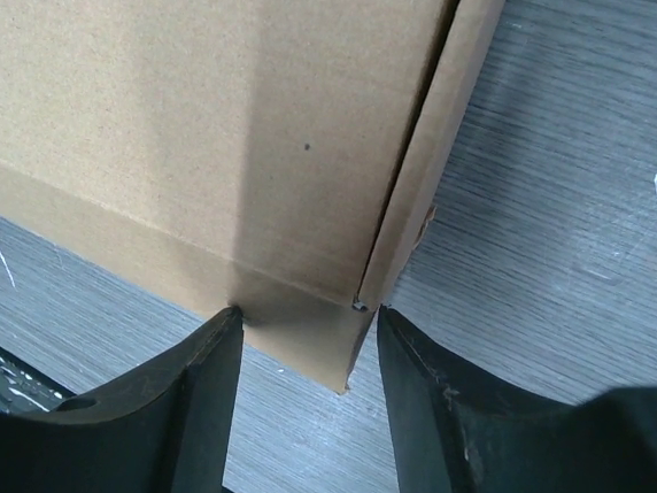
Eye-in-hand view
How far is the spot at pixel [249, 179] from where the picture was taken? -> Roughly 12.4 cm.
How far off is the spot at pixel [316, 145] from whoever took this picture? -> The camera is 11.2 cm from the spot at pixel [316, 145].
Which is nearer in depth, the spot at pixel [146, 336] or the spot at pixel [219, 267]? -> Pretty sure it's the spot at pixel [219, 267].
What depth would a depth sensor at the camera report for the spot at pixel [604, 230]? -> Maybe 13.8 cm.
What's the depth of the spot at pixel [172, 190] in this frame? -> It's 13.6 cm away.
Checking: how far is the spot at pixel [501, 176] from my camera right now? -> Close to 14.3 cm.
